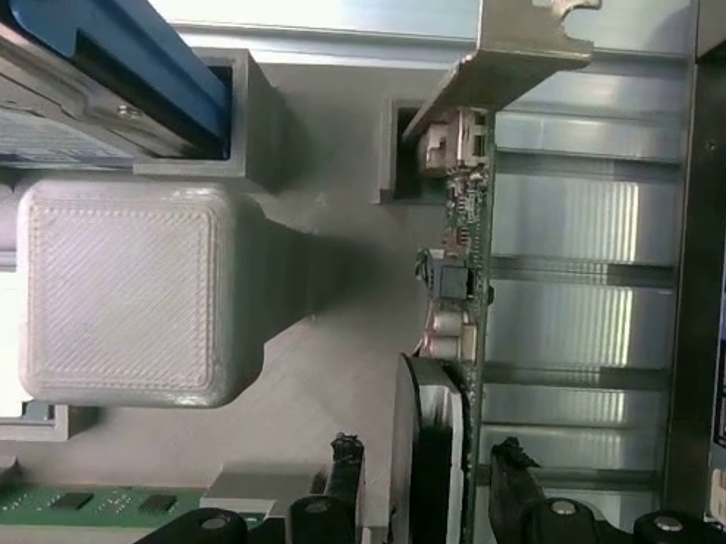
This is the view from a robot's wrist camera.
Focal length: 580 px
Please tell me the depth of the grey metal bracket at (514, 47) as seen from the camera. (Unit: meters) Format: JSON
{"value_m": 0.090}
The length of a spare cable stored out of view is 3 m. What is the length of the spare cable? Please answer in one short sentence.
The spare cable is 3 m long.
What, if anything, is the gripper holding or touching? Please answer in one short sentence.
The gripper does not appear to be holding anything, as its open fingers are on either side of the upright circuit card.
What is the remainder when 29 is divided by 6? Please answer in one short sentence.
The remainder is 5.
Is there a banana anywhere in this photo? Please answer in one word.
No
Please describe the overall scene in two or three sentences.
The photo looks down on a grey surface with computer parts standing in it, including a circuit card on edge with a metal bracket at its top end. A pale, rounded square object with a ridged texture sits on the left, below a blue and metallic item. Ribbed metallic panels run along the right side, and black gripper fingers enter from the bottom edge.
